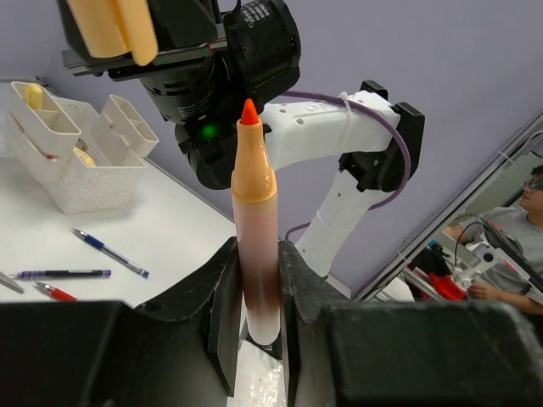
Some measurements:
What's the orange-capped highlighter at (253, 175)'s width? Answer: about 1.3 centimeters
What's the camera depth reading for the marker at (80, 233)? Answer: about 51.7 centimeters
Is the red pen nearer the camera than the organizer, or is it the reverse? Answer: the red pen
